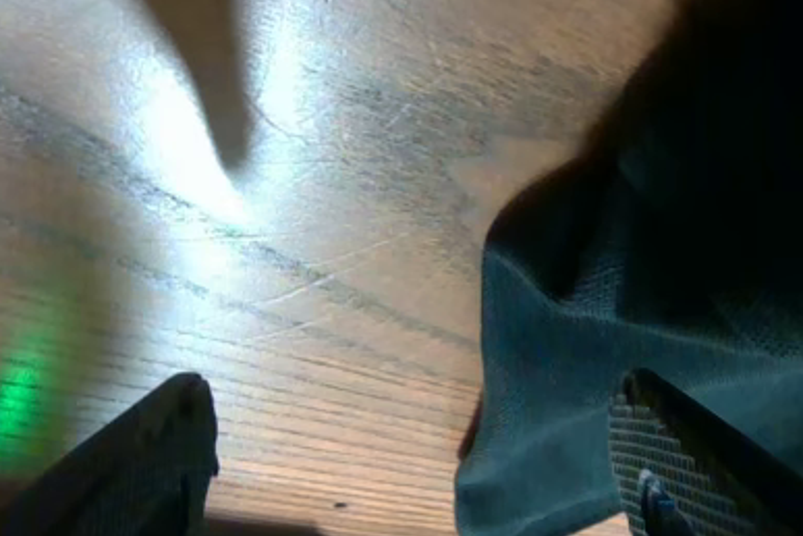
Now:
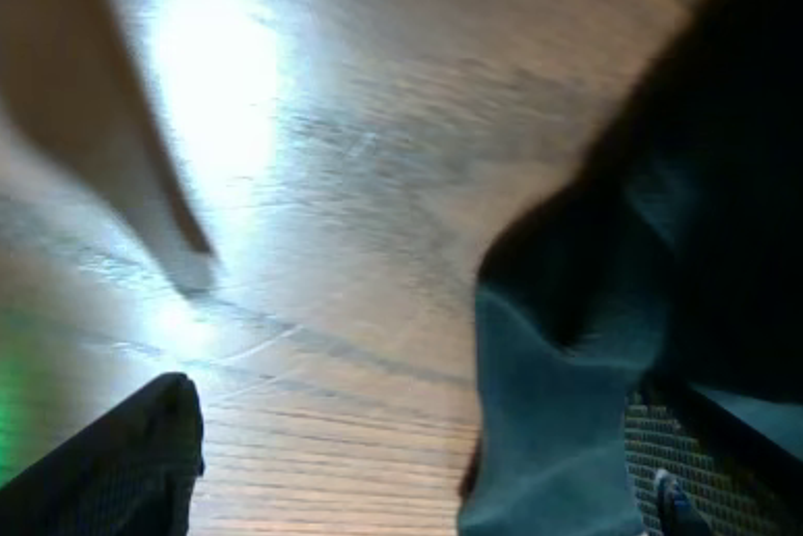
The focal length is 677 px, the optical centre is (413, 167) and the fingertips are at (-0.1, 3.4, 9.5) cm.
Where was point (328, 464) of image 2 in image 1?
[342, 414]
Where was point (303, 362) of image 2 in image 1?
[330, 311]
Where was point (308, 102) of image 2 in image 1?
[358, 73]
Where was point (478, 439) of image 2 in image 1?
[478, 402]
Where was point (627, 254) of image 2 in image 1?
[623, 227]
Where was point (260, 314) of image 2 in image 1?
[297, 262]
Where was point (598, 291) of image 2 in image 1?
[596, 259]
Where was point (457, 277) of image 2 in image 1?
[472, 241]
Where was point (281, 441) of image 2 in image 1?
[302, 387]
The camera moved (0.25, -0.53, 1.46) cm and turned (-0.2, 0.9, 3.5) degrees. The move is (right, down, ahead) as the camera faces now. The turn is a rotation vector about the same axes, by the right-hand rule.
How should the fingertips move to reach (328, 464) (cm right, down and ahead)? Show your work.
Same point in image 1: (342, 414)
Lens distortion: small
Without the rotation = (342, 414) rotated by (0.2, -0.9, -3.5) degrees = (346, 416)
Disparity in y = 416 - 464 = -48 px
Pixels from centre = 416 - 167 = 249 px
Depth = (focal length * move down - pixels from centre * move ahead) / disparity = (677 * (-0.53) - 249 * 1.46) / (-48) = (-358.81 - 363.54) / (-48) = -722.35 / (-48) = 15.0 cm
Right of the camera = (x - centre x) * depth / focal length = (328 - 413) * 15.0 / 677 = -1.9 cm
Down from the camera = (y - centre y) * depth / focal length = (464 - 167) * 15.0 / 677 = 6.6 cm
Offset = (right, down, depth) - fingertips = (-1.9, 6.6, 15.0) - (-0.1, 3.4, 9.5) = (-1.8, 3.2, 5.5) cm
If I closed now, would that point be between the fingertips? no
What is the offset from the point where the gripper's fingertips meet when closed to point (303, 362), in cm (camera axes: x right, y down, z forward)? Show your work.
Same point in image 1: (330, 311)
Lens distortion: small
Without the rotation = (330, 311) rotated by (0.2, -0.9, -3.5) degrees = (328, 314)
Disparity in y = 314 - 362 = -48 px
Pixels from centre = 314 - 167 = 147 px
Depth = (focal length * move down - pixels from centre * move ahead) / disparity = (677 * (-0.53) - 147 * 1.46) / (-48) = (-358.81 - 214.62) / (-48) = -573.43 / (-48) = 11.9 cm
Right of the camera = (x - centre x) * depth / focal length = (303 - 413) * 11.9 / 677 = -1.9 cm
Down from the camera = (y - centre y) * depth / focal length = (362 - 167) * 11.9 / 677 = 3.4 cm
Offset = (right, down, depth) - fingertips = (-1.9, 3.4, 11.9) - (-0.1, 3.4, 9.5) = (-1.8, 0.0, 2.4) cm
If I closed now, would that point be between the fingertips? no
